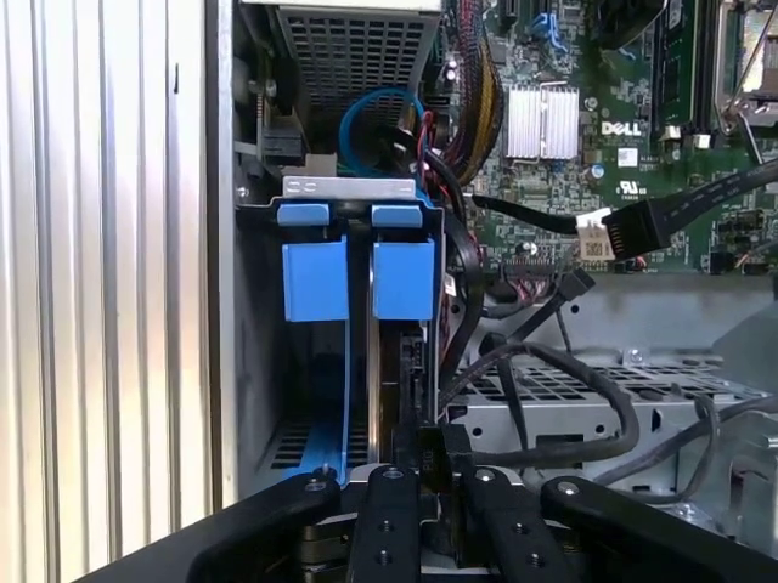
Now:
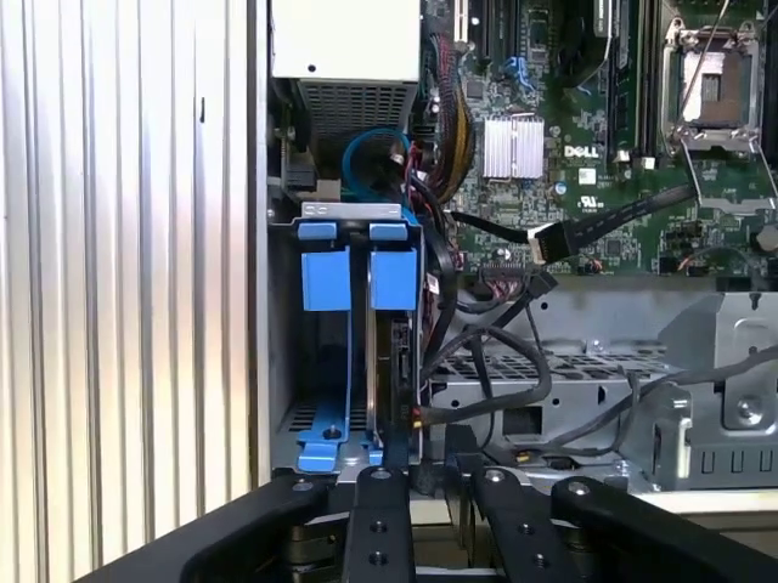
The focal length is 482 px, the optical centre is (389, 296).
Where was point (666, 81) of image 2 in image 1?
[722, 45]
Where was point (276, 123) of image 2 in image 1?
[251, 74]
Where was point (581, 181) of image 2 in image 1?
[621, 163]
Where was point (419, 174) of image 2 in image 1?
[434, 150]
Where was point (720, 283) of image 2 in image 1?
[775, 283]
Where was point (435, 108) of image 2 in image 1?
[451, 74]
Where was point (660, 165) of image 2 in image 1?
[716, 144]
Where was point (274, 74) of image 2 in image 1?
[244, 1]
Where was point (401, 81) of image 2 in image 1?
[417, 11]
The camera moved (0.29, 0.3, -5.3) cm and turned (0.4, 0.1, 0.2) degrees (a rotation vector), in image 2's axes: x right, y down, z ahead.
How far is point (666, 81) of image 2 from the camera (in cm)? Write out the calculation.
In image 1: (722, 45)
Lens distortion: small
Without the rotation = (722, 45) rotated by (-0.4, -0.1, -0.2) degrees = (719, 48)
Shift in x = 719 − 666 = 53 px
Pixels from centre = 719 − 389 = 330 px
Depth = (focal length × move right − pixels from centre × move ahead) / shift = (482 × 0.29 − 330 × (-5.3)) / 53 = (139.78 − (-1749)) / 53 = 1888.78 / 53 = 35.6 cm
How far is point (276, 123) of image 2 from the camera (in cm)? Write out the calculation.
In image 1: (251, 74)
Lens distortion: small
Without the rotation = (251, 74) rotated by (-0.4, -0.1, -0.2) degrees = (250, 78)
Shift in y = 78 − 123 = -45 px
Pixels from centre = 78 − 296 = -218 px
Depth = (focal length × move down − pixels from centre × move ahead) / shift = (482 × 0.3 − (-218) × (-5.3)) / (-45) = (144.6 − 1155.4) / (-45) = -1010.8 / (-45) = 22.5 cm
